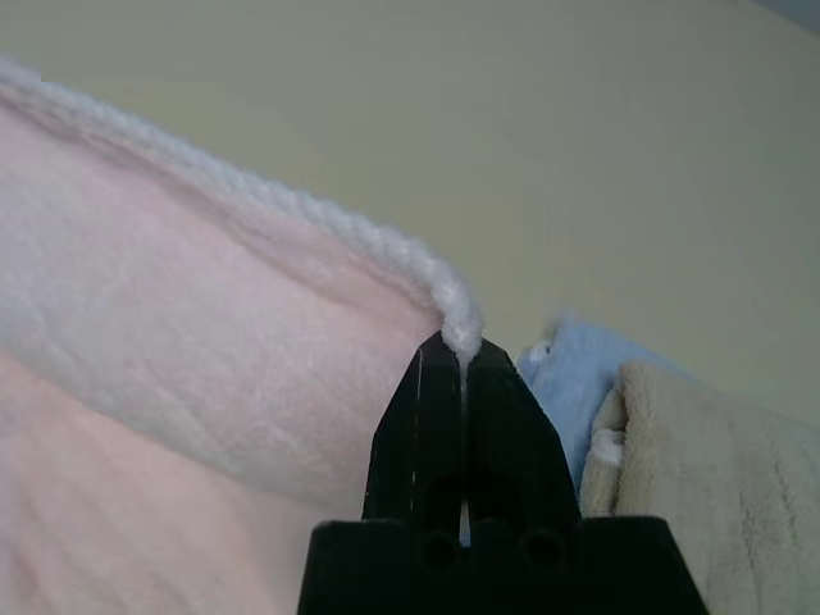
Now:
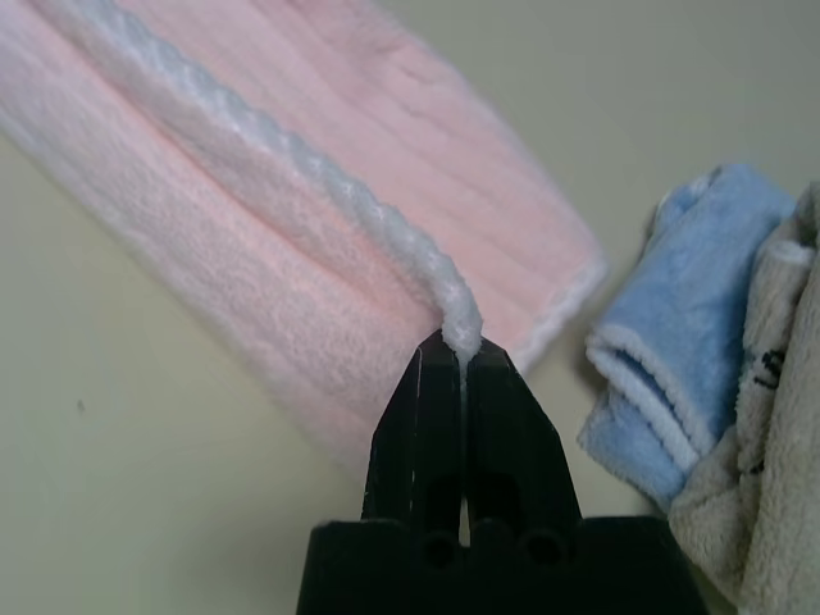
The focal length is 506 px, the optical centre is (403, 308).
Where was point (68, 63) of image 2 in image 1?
out of view
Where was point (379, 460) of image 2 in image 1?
on the gripper
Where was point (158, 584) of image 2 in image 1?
out of view
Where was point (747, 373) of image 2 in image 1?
hidden
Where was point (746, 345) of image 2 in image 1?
hidden
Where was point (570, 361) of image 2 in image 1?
hidden
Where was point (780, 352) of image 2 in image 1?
hidden
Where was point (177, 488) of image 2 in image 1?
out of view
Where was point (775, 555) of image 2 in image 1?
out of view
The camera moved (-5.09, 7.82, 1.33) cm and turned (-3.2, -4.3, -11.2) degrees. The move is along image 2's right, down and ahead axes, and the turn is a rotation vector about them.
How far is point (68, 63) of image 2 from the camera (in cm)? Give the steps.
In image 1: out of view, so can't triangulate
Depth ≈ 15.9 cm
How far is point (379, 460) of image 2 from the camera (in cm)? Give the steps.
In image 1: it moves with the camera, so can't triangulate
Depth ≈ 8.3 cm
